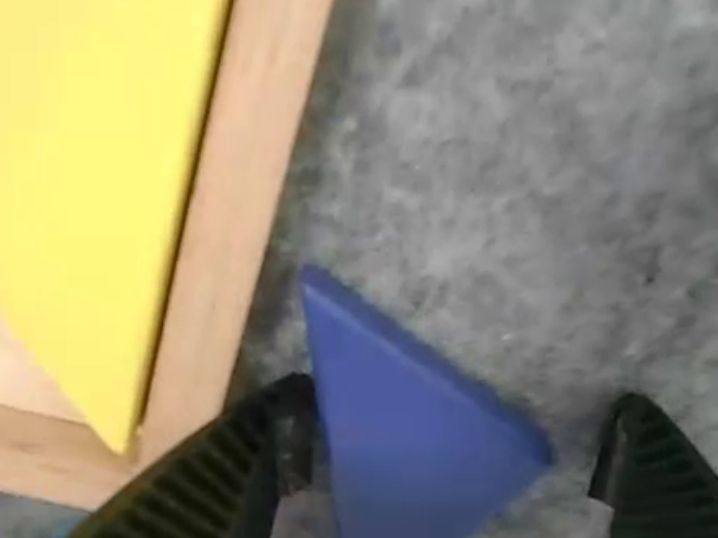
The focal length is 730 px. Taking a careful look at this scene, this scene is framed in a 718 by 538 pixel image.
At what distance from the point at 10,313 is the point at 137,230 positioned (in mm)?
22

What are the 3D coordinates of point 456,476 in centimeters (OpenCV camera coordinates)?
(1.5, 3.2, 11.2)

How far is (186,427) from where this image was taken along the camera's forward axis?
106 millimetres

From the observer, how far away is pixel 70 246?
9.2cm

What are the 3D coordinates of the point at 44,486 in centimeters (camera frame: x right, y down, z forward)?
(-4.7, 3.3, 11.0)

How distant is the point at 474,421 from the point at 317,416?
0.02 m

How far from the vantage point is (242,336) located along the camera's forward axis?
0.11 metres

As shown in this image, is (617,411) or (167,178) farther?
(617,411)

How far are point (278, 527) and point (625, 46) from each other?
92 mm

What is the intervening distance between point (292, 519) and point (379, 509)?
1.8 centimetres

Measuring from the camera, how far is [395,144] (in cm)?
9.7

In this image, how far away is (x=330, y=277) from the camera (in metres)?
0.10

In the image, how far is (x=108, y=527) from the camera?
0.09 metres

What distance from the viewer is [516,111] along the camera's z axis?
0.313 feet

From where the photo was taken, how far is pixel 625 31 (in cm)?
9.1

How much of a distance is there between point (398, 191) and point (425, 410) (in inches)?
1.27

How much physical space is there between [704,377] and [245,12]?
0.09m

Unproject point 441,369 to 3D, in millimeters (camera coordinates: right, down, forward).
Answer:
(12, 15, 108)

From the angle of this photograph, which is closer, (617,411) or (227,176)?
(227,176)

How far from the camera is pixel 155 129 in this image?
0.281 ft
